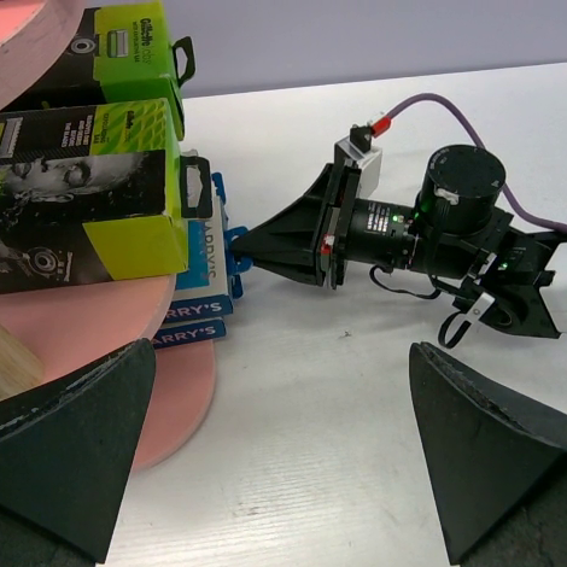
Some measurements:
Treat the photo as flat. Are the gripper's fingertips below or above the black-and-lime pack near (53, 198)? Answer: below
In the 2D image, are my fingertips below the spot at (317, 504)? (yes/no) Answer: no
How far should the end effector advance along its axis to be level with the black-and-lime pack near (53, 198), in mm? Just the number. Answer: 114
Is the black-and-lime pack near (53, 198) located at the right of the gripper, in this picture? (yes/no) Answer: no
